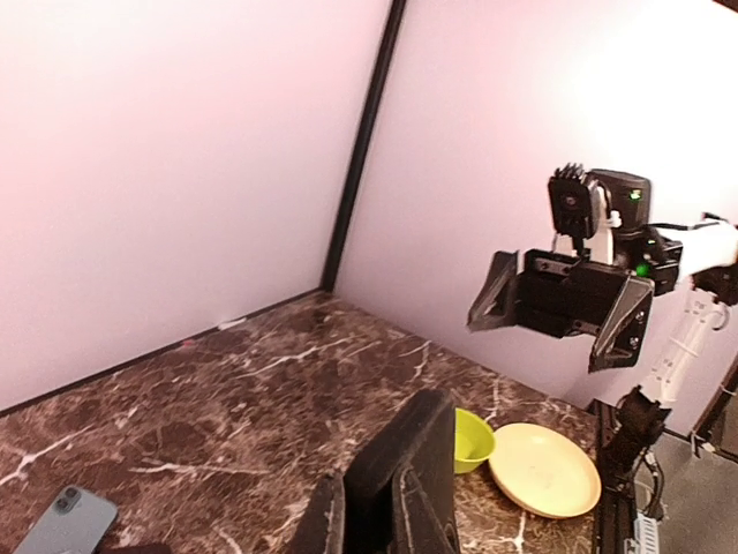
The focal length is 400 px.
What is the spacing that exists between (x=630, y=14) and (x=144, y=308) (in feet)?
3.53

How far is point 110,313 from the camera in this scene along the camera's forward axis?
500mm

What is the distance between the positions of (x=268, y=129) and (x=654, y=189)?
75.7 centimetres

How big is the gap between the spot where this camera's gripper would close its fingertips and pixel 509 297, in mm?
260

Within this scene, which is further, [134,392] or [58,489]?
[134,392]

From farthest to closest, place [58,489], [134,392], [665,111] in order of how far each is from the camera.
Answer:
[665,111] → [134,392] → [58,489]

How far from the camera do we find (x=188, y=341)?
63.8 centimetres

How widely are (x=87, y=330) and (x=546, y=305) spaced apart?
573 mm

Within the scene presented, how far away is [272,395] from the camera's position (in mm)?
570

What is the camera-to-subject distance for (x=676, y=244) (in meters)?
0.33

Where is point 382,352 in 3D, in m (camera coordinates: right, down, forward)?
(0.044, 0.145, 0.769)

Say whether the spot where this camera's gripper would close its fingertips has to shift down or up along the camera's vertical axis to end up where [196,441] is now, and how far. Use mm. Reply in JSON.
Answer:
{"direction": "down", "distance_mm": 152}

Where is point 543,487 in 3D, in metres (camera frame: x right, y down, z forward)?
(0.269, 0.306, 0.482)

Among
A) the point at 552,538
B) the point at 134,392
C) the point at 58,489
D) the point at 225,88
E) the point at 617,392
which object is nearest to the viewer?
the point at 58,489

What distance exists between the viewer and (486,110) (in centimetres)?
77.5

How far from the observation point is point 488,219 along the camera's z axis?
824mm

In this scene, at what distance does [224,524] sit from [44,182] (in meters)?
0.43

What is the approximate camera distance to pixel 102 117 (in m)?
0.39

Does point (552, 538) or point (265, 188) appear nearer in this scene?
point (552, 538)

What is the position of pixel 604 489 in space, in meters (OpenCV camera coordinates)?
(0.393, 0.338, 0.488)

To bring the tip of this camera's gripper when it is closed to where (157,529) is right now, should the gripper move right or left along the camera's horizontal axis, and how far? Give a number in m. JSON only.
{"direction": "left", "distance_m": 0.209}

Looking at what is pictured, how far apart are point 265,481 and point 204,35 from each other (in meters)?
0.60

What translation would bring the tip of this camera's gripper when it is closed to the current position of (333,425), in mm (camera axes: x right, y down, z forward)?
(-40, 156, 451)

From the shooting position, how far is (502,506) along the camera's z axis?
17.76 inches

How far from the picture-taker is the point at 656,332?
67.8cm

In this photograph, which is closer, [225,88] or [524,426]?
[225,88]

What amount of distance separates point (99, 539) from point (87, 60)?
0.51 m
